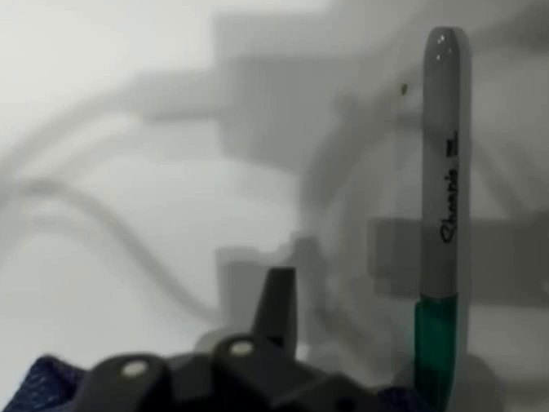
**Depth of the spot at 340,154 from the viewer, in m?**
Maybe 0.189 m.

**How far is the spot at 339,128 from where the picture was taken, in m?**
0.186 m, roughly.

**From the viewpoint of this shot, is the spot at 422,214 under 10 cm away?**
no

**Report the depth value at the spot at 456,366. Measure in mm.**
Maybe 217 mm.

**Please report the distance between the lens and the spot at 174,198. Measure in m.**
It's 0.197 m away.

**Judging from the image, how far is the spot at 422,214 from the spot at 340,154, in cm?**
My estimate is 3.4 cm.

